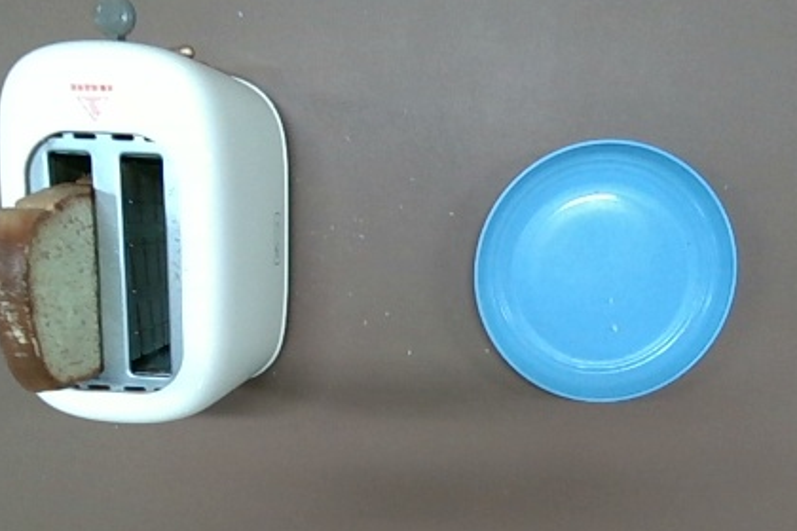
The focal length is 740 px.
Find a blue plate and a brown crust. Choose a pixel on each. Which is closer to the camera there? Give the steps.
Blue plate: pixel (606, 268), depth ~ 57.4 cm
Brown crust: pixel (16, 226), depth ~ 36.0 cm
Depths: 36.0 < 57.4
Answer: brown crust
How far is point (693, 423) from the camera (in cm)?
60.5
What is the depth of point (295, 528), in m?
0.634
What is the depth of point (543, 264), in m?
0.574
